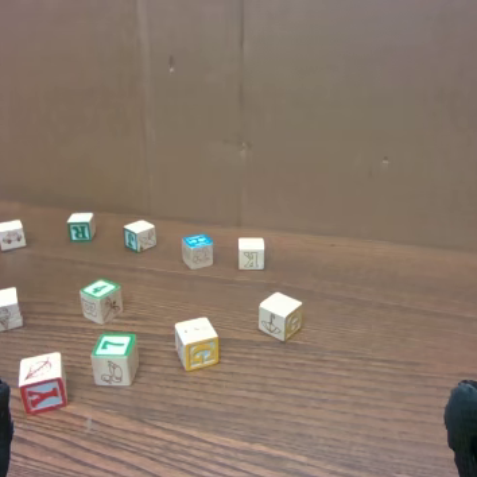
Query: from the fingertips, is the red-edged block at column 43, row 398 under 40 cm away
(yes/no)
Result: yes
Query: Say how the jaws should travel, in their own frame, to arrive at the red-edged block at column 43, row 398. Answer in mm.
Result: left by 146 mm, down by 169 mm, forward by 172 mm
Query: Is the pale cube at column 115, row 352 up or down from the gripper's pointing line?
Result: down
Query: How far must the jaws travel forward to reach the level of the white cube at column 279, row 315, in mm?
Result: 260 mm
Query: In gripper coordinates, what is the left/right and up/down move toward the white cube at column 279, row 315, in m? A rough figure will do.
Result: right by 0.04 m, down by 0.15 m
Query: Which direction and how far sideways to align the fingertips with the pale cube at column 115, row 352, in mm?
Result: left by 99 mm
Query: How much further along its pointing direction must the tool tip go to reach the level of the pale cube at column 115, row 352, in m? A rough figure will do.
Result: 0.20 m
